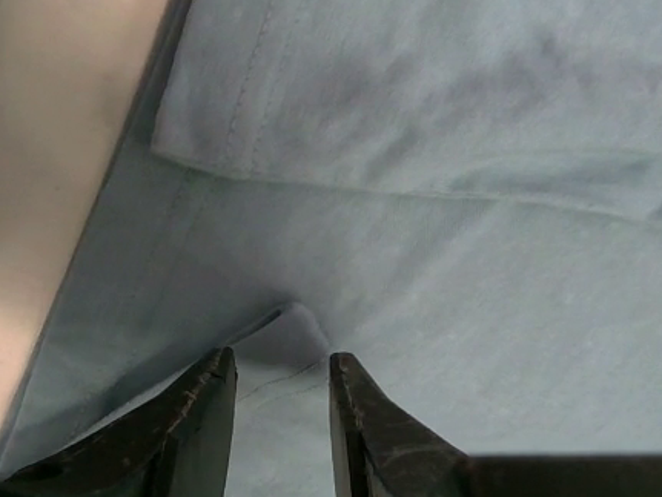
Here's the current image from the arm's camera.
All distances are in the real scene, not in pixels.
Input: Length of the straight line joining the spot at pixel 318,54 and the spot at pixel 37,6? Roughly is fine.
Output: 6 cm
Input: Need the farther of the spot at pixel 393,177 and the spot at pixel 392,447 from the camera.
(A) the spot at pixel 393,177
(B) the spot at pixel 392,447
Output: A
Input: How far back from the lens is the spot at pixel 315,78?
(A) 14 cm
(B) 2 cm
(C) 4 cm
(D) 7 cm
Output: A
